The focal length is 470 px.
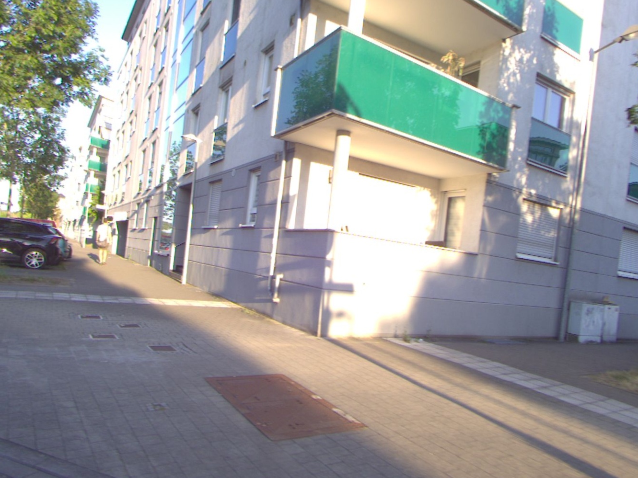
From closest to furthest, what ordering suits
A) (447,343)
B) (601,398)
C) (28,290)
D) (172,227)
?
(601,398) < (447,343) < (28,290) < (172,227)

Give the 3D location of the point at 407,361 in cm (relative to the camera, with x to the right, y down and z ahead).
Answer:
(131, 176, 698)

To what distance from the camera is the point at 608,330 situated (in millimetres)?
12709

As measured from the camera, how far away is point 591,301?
12850 mm

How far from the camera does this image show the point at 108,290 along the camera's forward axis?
1124 centimetres

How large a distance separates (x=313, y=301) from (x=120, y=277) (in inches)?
387

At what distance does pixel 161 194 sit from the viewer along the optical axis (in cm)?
2073

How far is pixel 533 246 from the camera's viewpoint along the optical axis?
1148 centimetres

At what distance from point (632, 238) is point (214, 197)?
1259 cm

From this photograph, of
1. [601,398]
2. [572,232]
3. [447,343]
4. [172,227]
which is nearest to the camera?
[601,398]

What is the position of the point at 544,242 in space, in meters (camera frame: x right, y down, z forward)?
(5.54, 0.10, 11.72)

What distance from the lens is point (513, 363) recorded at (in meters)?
7.89

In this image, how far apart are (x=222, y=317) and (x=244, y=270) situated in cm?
206

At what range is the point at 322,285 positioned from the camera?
8020 mm

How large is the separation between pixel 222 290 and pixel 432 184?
5932 mm

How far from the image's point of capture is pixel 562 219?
12.0 meters

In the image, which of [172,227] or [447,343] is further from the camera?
[172,227]

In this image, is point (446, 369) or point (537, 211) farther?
point (537, 211)

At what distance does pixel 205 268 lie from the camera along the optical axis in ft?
45.8

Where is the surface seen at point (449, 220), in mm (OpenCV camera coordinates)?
(3177, -434, 11616)

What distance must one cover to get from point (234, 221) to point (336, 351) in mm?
6036

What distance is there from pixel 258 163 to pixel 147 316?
14.4 feet

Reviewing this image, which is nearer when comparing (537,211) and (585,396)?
(585,396)
